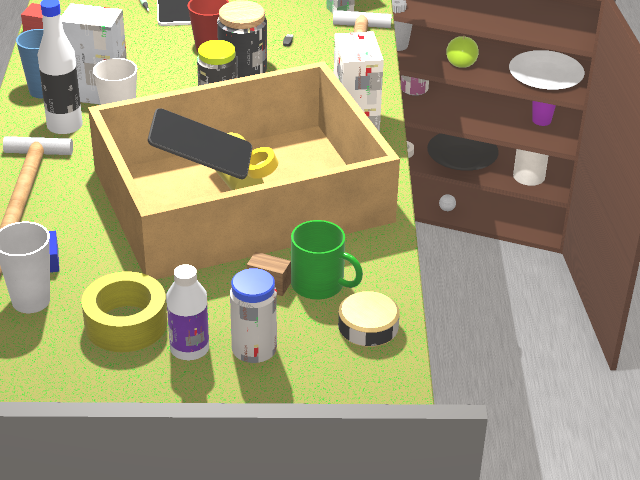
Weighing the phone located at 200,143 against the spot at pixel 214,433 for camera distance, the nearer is the spot at pixel 214,433.
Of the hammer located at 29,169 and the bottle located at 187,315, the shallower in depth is the bottle.
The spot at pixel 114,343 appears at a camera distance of 1.82 m.
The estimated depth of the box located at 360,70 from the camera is 2.15 m.
